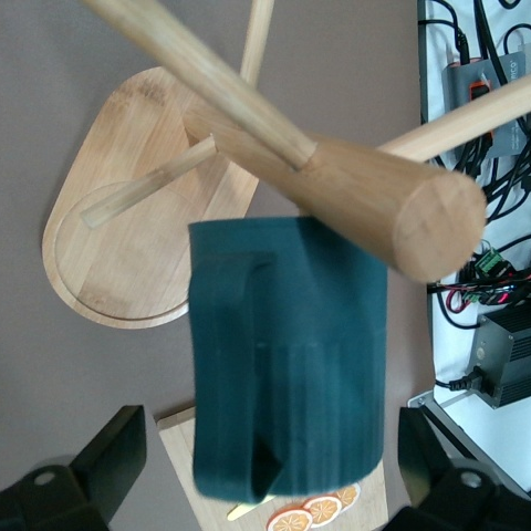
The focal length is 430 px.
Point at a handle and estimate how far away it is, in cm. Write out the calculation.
Position in the image: (237, 467)
Edge pixels: (231, 254), (238, 501)
Apparent size = √((238 − 231)² + (501 − 254)²) = 247 px
Real size ≈ 7.4 cm
Depth = focal length × real size / apparent size = 430 × 7.4 / 247 = 12.9 cm
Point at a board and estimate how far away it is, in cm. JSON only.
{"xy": [367, 514], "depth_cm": 60.2}
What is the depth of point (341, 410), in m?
0.147
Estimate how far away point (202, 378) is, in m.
0.125
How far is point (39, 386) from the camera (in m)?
0.367
